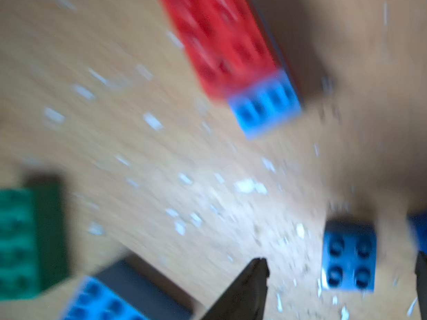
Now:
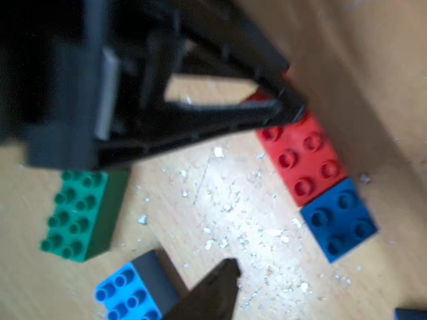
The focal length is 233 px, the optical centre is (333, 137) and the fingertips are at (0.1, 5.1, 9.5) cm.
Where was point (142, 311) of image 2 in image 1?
out of view
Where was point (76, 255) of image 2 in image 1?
[25, 291]
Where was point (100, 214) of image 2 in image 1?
[39, 239]
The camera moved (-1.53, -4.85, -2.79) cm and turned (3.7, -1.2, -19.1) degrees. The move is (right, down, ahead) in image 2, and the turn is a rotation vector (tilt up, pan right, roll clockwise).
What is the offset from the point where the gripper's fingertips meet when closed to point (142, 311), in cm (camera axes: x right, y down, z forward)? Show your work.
Same point in image 1: out of view, so can't triangulate
Depth ≈ 16.3 cm
Right of the camera ≈ -13.5 cm
Down from the camera ≈ 11.4 cm
Offset = (right, down, depth) - fingertips = (-13.5, 11.4, 16.3) - (0.1, 5.1, 9.5) = (-13.6, 6.3, 6.8) cm
Would closing now pinch that exact spot? no
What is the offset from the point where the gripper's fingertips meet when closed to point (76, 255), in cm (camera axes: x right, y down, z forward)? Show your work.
Same point in image 1: (25, 291)
Lens distortion: small
Corrected for the turn = (25, 291) rotated by (-3.7, 1.2, 19.1) degrees = (-6, 197)
Parallax in x = -6 - 76 = -82 px
Pixels from centre = -6 - 333 = -339 px
Depth = (focal length * move right - pixels from centre * move ahead) / parallax = (233 * (-1.53) - (-339) * (-2.79)) / (-82) = (-356.49 - 945.81) / (-82) = -1302.3 / (-82) = 15.9 cm
Right of the camera ≈ -17.7 cm
Down from the camera ≈ 7.5 cm
Offset = (right, down, depth) - fingertips = (-17.7, 7.5, 15.9) - (0.1, 5.1, 9.5) = (-17.8, 2.4, 6.4) cm
Would closing now pinch that exact spot? no
